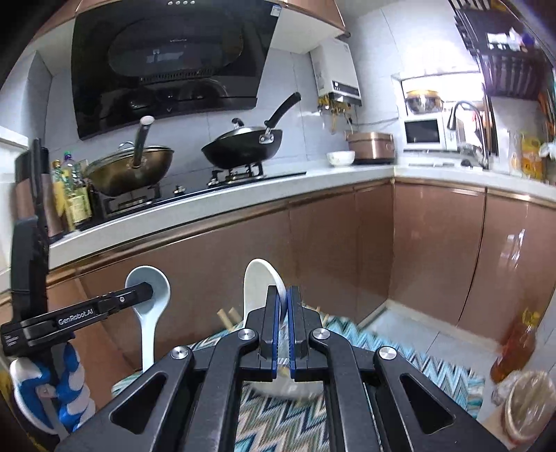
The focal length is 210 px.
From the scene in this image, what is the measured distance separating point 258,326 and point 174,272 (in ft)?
1.368

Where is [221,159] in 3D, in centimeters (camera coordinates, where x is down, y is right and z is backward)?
(-27.9, -22.1, -71.3)

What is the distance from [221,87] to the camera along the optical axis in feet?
2.579

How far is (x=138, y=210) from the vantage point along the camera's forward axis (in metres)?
0.438

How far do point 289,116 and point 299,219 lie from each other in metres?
0.864

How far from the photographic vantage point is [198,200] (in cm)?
42.9

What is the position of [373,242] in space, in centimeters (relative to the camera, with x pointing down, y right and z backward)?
(2.6, 38.2, -85.5)

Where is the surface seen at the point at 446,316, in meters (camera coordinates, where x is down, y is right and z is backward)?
(0.388, 0.799, -0.769)

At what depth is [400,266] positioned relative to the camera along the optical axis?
3.169 feet

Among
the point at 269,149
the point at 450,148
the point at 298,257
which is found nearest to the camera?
the point at 298,257

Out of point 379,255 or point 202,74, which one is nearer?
point 202,74

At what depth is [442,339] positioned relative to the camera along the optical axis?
0.759m

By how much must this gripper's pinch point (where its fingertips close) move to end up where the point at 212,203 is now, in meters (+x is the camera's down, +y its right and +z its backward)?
(-0.108, -0.154, -0.319)

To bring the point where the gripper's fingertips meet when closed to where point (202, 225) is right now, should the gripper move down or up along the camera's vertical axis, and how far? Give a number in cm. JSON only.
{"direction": "up", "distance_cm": 6.1}

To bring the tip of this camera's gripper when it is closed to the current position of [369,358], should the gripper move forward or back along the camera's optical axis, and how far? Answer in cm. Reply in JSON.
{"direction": "back", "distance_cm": 6.5}

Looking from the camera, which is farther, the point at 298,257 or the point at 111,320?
the point at 298,257

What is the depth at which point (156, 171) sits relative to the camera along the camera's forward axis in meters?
0.561

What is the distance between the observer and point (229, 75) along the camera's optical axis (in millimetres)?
748

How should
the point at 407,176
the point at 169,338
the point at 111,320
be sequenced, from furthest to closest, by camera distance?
the point at 407,176
the point at 169,338
the point at 111,320

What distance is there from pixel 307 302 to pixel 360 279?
0.295 meters

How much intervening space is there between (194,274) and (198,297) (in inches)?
2.43

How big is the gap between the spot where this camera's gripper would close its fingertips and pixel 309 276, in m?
0.558

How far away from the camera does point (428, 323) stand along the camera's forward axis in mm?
861

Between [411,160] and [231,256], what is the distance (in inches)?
53.17

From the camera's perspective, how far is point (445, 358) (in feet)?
2.138

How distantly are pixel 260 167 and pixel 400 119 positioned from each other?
3.571 feet

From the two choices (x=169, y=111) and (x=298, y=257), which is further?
(x=169, y=111)
